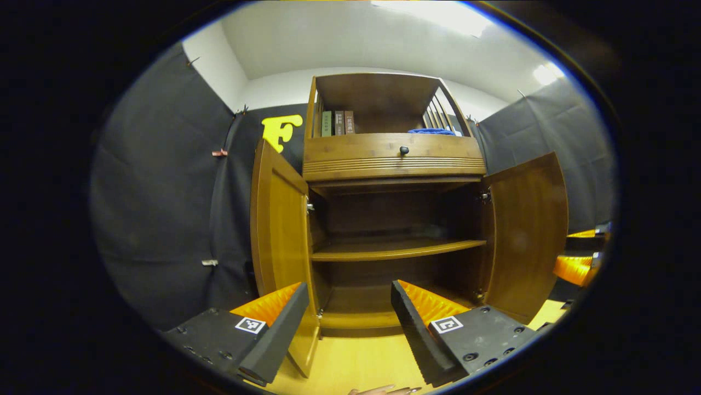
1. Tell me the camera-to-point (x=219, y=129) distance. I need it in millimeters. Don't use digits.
eight hundred twenty-seven millimetres
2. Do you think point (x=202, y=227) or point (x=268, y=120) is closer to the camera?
point (x=202, y=227)
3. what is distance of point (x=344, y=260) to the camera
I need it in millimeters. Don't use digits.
four hundred twenty-six millimetres
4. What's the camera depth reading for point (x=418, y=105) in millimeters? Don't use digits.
eight hundred two millimetres
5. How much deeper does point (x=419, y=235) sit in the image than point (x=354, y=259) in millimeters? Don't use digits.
three hundred forty-one millimetres
